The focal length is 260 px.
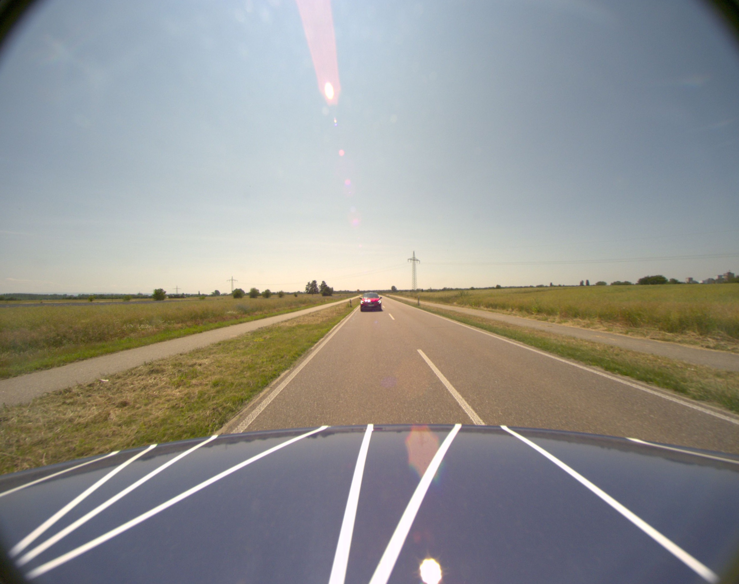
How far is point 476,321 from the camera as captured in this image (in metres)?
14.9

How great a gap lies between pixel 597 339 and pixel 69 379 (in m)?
16.5

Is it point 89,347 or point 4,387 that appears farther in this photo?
point 89,347

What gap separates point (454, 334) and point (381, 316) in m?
7.90

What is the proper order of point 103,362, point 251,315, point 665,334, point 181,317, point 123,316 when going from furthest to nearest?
point 251,315 > point 181,317 > point 123,316 > point 665,334 > point 103,362

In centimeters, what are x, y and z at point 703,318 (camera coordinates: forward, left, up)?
(916, -1175, -85)

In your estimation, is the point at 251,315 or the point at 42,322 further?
the point at 251,315

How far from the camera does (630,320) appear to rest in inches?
455

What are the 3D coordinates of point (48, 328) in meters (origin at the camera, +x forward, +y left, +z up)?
(10.27, 12.77, -1.32)

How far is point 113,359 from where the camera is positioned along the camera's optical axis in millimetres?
8368

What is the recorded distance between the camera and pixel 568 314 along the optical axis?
15.2 metres

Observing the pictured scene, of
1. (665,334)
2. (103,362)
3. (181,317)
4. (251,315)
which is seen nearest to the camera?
(103,362)

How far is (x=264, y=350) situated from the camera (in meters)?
8.31

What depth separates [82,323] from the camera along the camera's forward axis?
11.0 m

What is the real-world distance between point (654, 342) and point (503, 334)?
16.7ft

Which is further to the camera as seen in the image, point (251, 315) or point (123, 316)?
point (251, 315)

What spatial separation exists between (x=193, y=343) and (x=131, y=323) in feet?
12.9

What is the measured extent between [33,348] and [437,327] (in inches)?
590

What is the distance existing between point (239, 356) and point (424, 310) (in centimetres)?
1740

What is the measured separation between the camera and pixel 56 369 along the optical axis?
717 centimetres

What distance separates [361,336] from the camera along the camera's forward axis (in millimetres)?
10071

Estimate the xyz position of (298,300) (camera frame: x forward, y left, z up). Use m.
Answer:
(37.55, 10.48, -0.86)

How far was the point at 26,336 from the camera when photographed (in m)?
8.31
